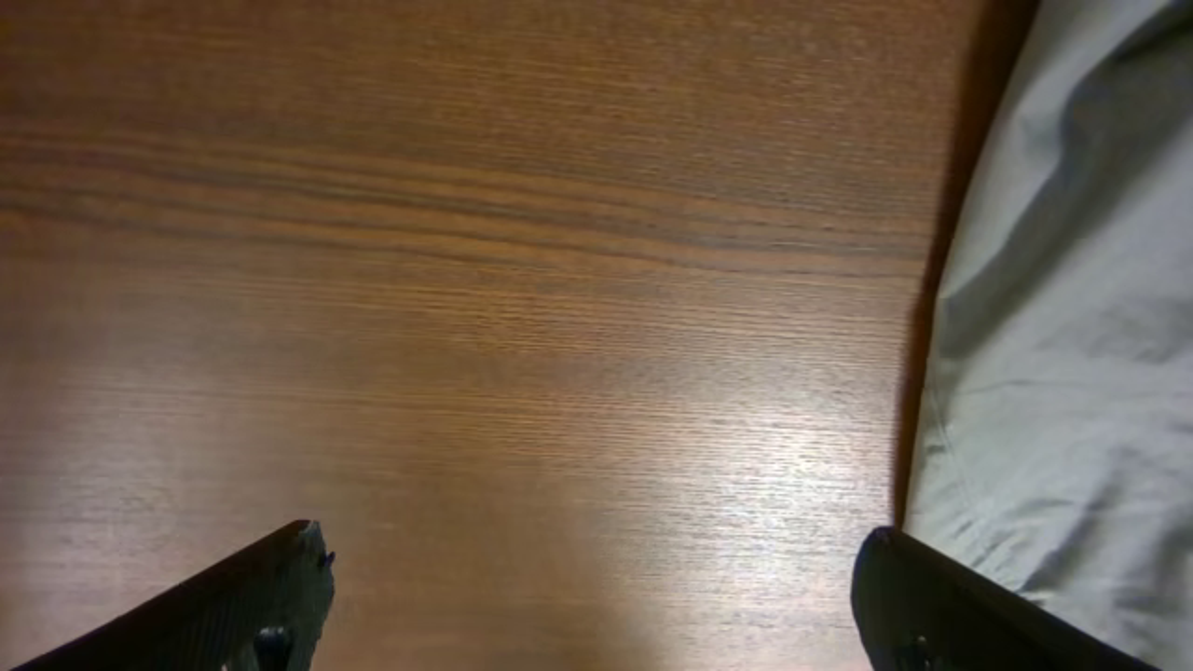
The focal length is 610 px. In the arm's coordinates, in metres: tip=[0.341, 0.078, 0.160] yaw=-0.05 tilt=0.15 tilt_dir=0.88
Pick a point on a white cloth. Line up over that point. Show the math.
White cloth: at (1050, 502)
Going straight down, the gripper lands at: (558, 293)
Error right in the picture ≈ 0.248 m
Error up in the picture ≈ -0.112 m
Picture right, in the arm's axes = (cos(yaw), sin(yaw)) = (cos(-0.05), sin(-0.05)) = (0.999, -0.050)
Picture up, in the arm's axes = (-sin(yaw), cos(yaw)) = (0.050, 0.999)
Move = error right * picture right + error up * picture up = 0.248 * (0.999, -0.050) + (-0.112) * (0.050, 0.999) = (0.242, -0.124) m
Target = tip + move = (0.341, 0.078) + (0.242, -0.124) = (0.583, -0.046) m
Distance to move = sqrt(0.242^2 + (-0.124)^2) = 0.272 m
Already lined up (within 0.02 m)? 0.272 >= 0.02, so no
